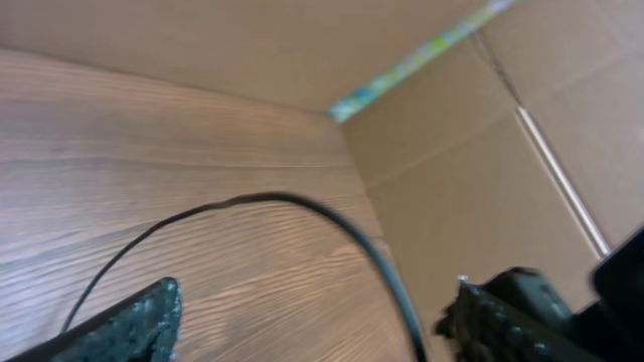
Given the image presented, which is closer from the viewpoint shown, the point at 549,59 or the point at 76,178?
the point at 76,178

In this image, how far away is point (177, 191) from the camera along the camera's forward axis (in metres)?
0.511

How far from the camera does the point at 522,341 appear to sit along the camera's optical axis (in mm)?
65

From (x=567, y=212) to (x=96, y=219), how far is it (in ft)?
2.696

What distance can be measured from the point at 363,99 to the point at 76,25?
68.4cm

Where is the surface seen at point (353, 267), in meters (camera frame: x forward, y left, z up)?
(0.752, -0.070, -0.199)

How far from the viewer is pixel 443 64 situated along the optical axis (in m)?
0.807

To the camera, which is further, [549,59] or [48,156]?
[549,59]

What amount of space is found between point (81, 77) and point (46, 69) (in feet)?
0.127

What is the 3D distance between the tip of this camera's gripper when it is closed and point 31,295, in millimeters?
397

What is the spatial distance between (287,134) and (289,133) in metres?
0.010

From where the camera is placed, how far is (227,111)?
2.193ft

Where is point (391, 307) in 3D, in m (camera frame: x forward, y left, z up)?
(0.796, -0.168, -0.307)

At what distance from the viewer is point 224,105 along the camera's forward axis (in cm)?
66.8

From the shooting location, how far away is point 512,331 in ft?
0.224

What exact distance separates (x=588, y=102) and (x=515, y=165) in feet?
0.571

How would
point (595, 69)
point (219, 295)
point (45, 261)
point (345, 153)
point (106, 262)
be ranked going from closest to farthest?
point (45, 261) < point (106, 262) < point (219, 295) < point (595, 69) < point (345, 153)

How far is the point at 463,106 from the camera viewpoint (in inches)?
30.70

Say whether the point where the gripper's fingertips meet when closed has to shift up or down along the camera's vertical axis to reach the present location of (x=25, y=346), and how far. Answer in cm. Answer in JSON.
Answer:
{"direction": "down", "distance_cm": 12.9}

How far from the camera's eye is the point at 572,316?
134 millimetres

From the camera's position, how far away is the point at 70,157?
16.49 inches

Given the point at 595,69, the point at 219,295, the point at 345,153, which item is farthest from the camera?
the point at 345,153

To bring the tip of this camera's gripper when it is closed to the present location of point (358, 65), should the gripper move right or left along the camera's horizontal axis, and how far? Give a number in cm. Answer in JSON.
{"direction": "right", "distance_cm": 8.5}

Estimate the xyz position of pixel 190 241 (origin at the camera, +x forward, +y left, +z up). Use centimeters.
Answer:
(49.2, 19.9, -9.1)

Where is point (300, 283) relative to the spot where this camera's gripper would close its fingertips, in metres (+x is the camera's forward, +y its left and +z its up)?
(0.519, 0.042, -0.157)

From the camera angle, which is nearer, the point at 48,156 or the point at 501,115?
the point at 48,156

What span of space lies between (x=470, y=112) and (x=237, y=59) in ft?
1.758
